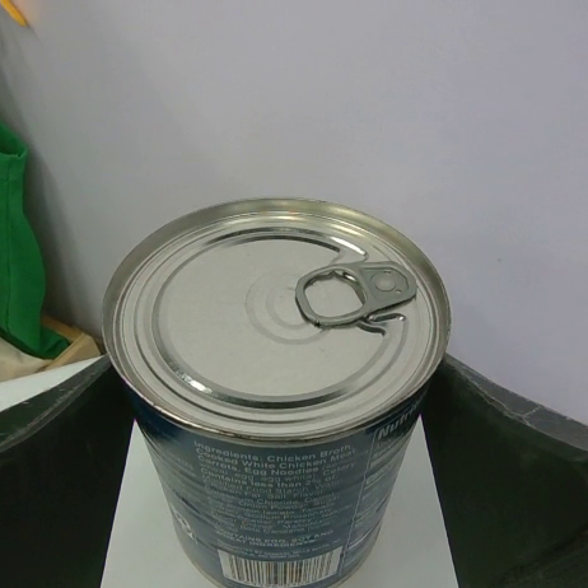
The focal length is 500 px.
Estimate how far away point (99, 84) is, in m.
0.362
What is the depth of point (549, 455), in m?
0.075
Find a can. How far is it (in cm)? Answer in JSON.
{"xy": [276, 330], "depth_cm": 12.2}
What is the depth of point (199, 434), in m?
0.105
